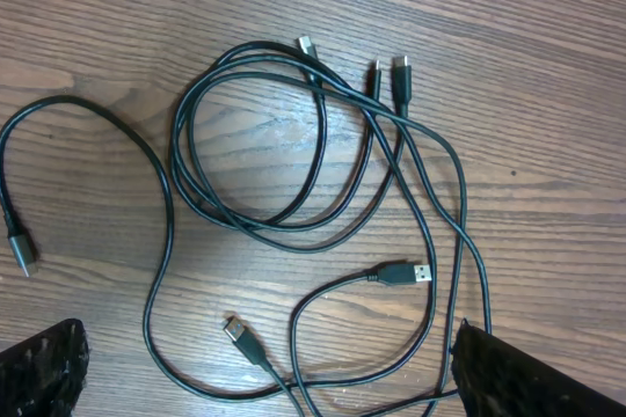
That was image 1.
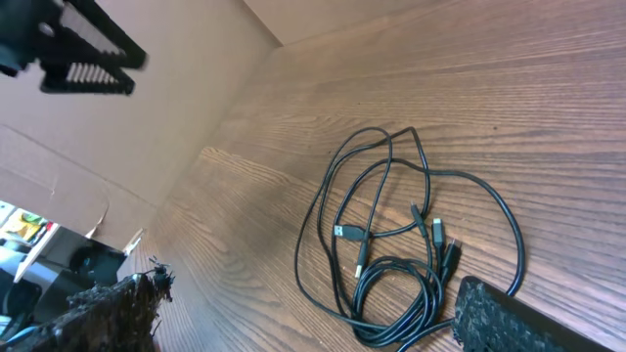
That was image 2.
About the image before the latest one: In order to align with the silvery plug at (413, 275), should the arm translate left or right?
Right.
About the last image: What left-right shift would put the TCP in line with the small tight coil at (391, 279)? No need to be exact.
Right 80 millimetres.
